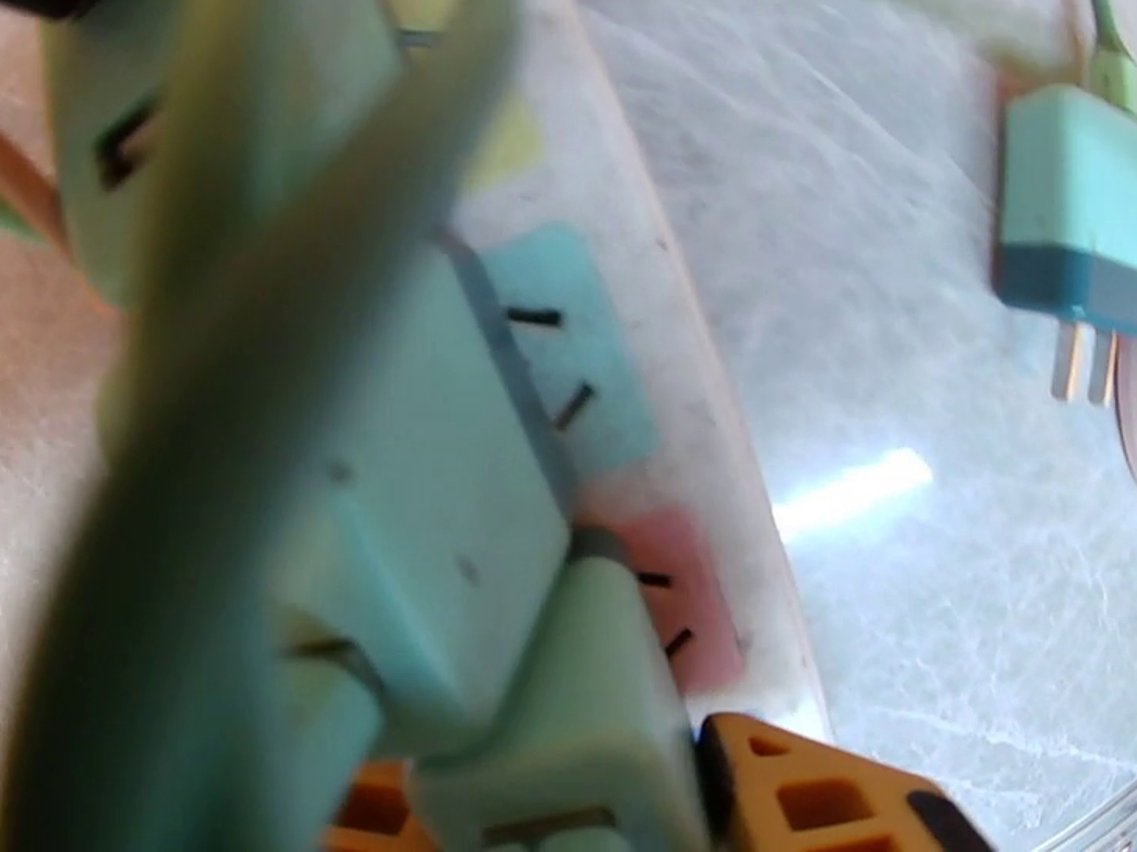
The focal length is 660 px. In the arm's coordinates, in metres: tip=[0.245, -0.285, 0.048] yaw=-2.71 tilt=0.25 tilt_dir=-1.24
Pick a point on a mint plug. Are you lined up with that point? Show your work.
Mint plug: at (583, 715)
Spot straight below the gripper: (590, 598)
Gap right in the picture ≈ -0.004 m
Gap up in the picture ≈ 0.027 m (measured in the arm's xy plane; from this camera angle, the point appears below the landing spot)
Picture right, in the arm's axes = (cos(yaw), sin(yaw)) = (cos(-2.71), sin(-2.71)) = (-0.908, -0.418)
Picture up, in the arm's axes = (-sin(yaw), cos(yaw)) = (0.418, -0.908)
Move = gap right × picture right + gap up × picture up = -0.004 × (-0.908, -0.418) + 0.027 × (0.418, -0.908) = (0.015, -0.023) m
New position = tip + move = (0.245, -0.285) + (0.015, -0.023) = (0.260, -0.308) m
Length of the move = √(0.015² + (-0.023)²) = 0.027 m
Lined up (within 0.02 m)? 0.027 ≥ 0.02, so no
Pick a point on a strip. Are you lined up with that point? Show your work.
Strip: at (642, 279)
Spot straight below the gripper: (590, 598)
Gap right in the picture ≈ 0.005 m
Gap up in the picture ≈ 0.064 m
Picture right, in the arm's axes = (cos(yaw), sin(yaw)) = (cos(-2.71), sin(-2.71)) = (-0.908, -0.418)
Picture up, in the arm's axes = (-sin(yaw), cos(yaw)) = (0.418, -0.908)
Move = gap right × picture right + gap up × picture up = 0.005 × (-0.908, -0.418) + 0.064 × (0.418, -0.908) = (0.022, -0.060) m
New position = tip + move = (0.245, -0.285) + (0.022, -0.060) = (0.267, -0.345) m
Length of the move = √(0.022² + (-0.060)²) = 0.064 m
Lined up (within 0.02 m)? 0.064 ≥ 0.02, so no
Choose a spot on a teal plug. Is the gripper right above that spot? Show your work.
Teal plug: at (1089, 207)
Spot straight below the gripper: (590, 598)
Gap right in the picture ≈ 0.087 m
Gap up in the picture ≈ 0.082 m
Picture right, in the arm's axes = (cos(yaw), sin(yaw)) = (cos(-2.71), sin(-2.71)) = (-0.908, -0.418)
Picture up, in the arm's axes = (-sin(yaw), cos(yaw)) = (0.418, -0.908)
Move = gap right × picture right + gap up × picture up = 0.087 × (-0.908, -0.418) + 0.082 × (0.418, -0.908) = (-0.045, -0.111) m
New position = tip + move = (0.245, -0.285) + (-0.045, -0.111) = (0.200, -0.396) m
Length of the move = √((-0.045)² + (-0.111)²) = 0.120 m
Lined up (within 0.02 m)? 0.120 ≥ 0.02, so no
